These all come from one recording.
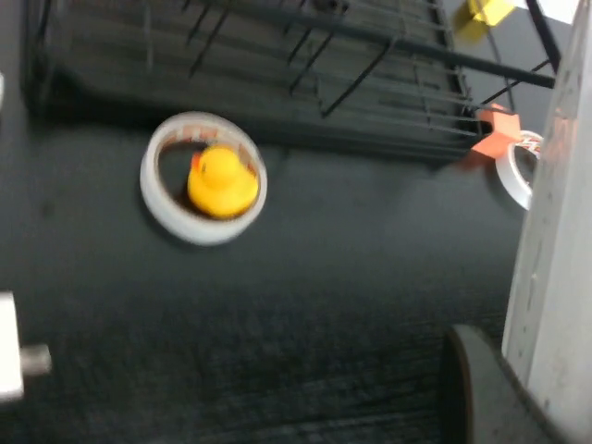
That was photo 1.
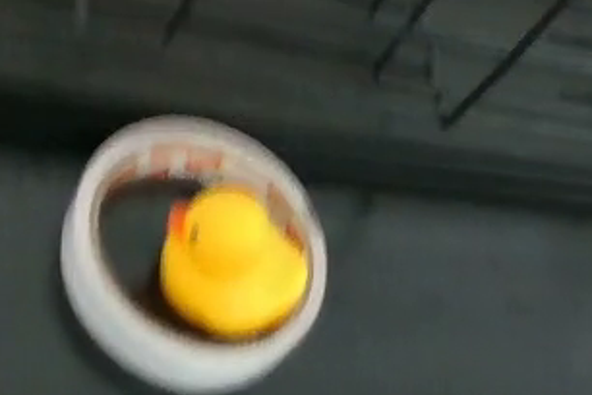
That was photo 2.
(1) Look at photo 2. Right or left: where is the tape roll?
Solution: Left.
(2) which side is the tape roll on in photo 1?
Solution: Left.
